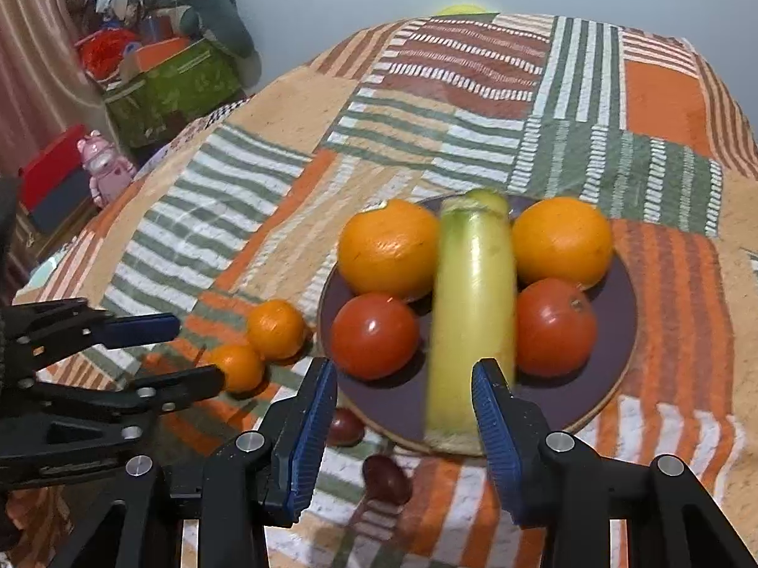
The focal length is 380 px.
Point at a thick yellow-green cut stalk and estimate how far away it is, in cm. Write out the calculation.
Pixel: (475, 270)
Edges: (432, 323), (515, 327)
Size in pixels = sqrt((515 - 432)^2 + (327 - 323)^2) = 83 px
True size: about 3.6 cm
Depth = focal length * true size / size in pixels = 380 * 3.6 / 83 = 16.5 cm
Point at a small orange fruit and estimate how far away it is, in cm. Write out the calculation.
Pixel: (276, 329)
Edges: (263, 303), (290, 357)
Size in pixels = sqrt((290 - 263)^2 + (357 - 303)^2) = 60 px
True size: about 3.6 cm
Depth = focal length * true size / size in pixels = 380 * 3.6 / 60 = 22.8 cm
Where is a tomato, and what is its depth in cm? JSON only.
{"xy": [555, 317], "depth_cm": 16.5}
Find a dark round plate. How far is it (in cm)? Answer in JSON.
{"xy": [389, 404], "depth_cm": 18.8}
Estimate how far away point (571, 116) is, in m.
0.349
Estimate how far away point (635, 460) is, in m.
0.143
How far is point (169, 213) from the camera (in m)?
0.319
